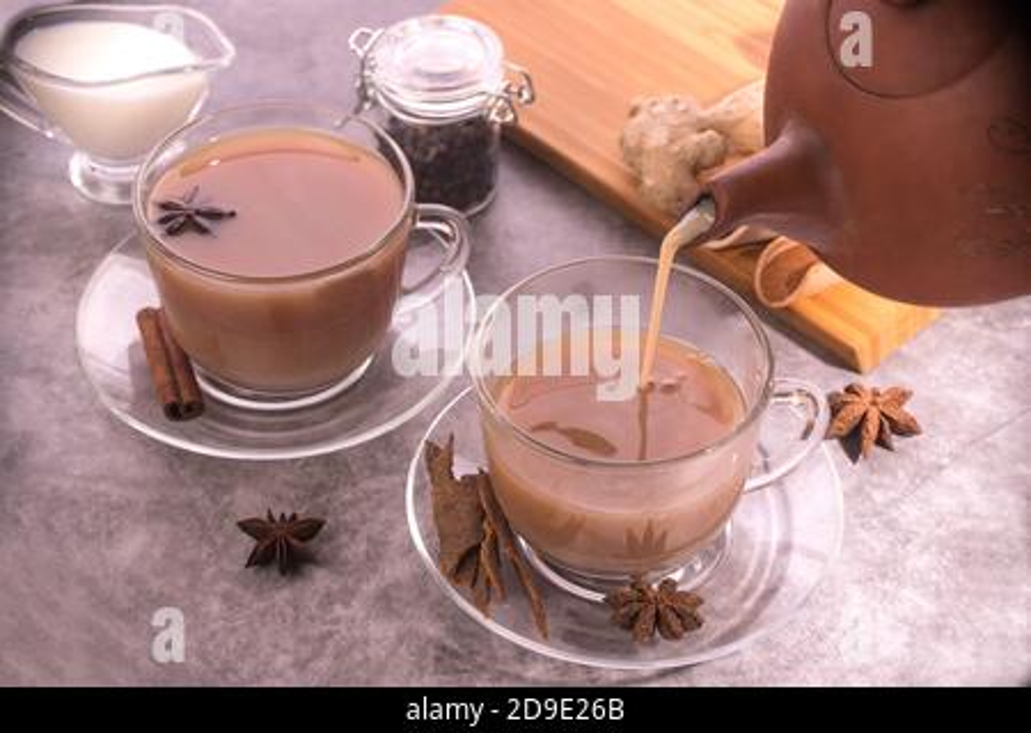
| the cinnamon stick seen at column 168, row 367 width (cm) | 1.4 |
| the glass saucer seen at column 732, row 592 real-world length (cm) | 13.3 |
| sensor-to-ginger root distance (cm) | 88.8 |
